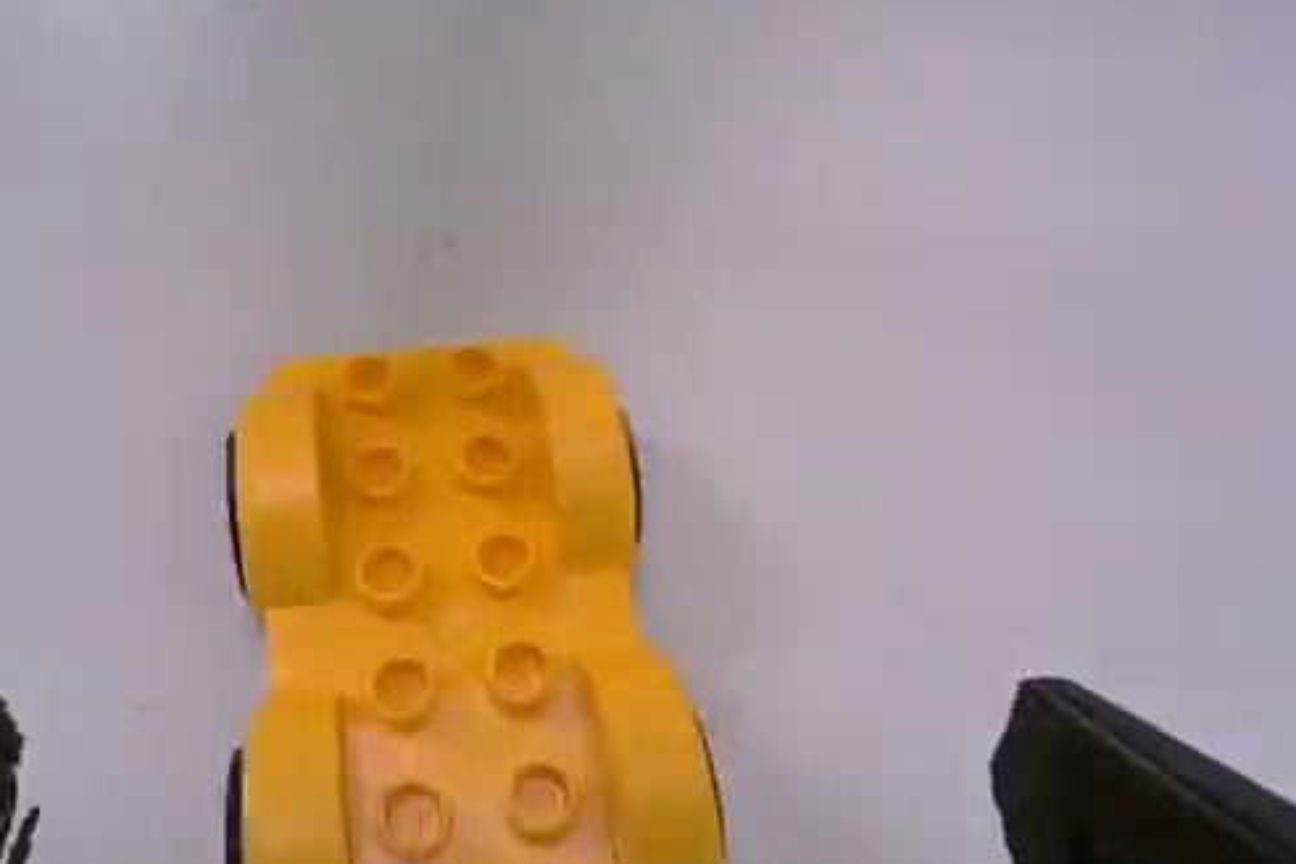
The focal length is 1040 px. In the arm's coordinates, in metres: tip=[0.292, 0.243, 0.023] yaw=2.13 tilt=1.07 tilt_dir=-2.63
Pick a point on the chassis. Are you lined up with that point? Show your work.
Chassis: pixel (451, 644)
Where the gripper would land if lowered straight down: (491, 828)
Offset right in the picture ≈ -0.005 m
Offset up in the picture ≈ 0.024 m
Picture right, in the arm's axes = (cos(yaw), sin(yaw)) = (cos(2.13), sin(2.13)) = (-0.531, 0.848)
Picture up, in the arm's axes = (-sin(yaw), cos(yaw)) = (-0.848, -0.531)
Move = offset right × picture right + offset up × picture up = -0.005 × (-0.531, 0.848) + 0.024 × (-0.848, -0.531) = (-0.018, -0.017) m
New position = tip + move = (0.292, 0.243) + (-0.018, -0.017) = (0.274, 0.226) m
Distance to move = √((-0.018)² + (-0.017)²) = 0.025 m
Lined up (within 0.02 m)? 0.025 ≥ 0.02, so no
